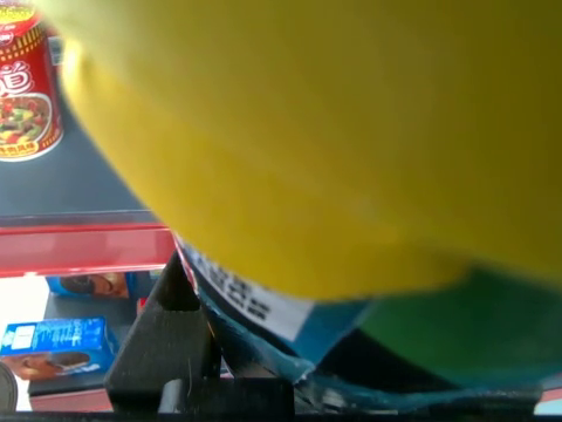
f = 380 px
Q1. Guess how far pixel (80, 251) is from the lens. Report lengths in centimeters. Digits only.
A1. 27.5

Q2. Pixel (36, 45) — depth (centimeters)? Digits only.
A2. 25.1

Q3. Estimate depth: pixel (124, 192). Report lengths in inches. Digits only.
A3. 11.5

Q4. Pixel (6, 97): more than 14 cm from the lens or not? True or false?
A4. True

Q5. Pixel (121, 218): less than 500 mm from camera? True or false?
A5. True

